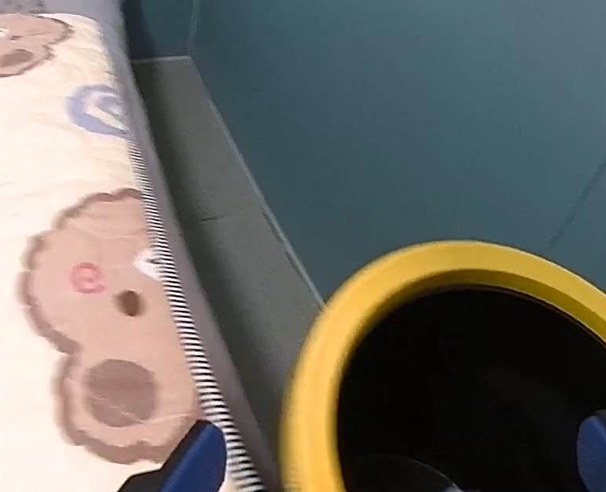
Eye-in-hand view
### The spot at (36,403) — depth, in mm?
203 millimeters

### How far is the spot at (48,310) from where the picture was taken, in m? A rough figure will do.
0.24 meters

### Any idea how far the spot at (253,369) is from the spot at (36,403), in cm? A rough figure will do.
65 centimeters

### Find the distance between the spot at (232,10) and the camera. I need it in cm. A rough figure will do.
121 centimeters

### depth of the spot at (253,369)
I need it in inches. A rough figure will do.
33 inches

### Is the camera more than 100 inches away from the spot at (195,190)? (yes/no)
no

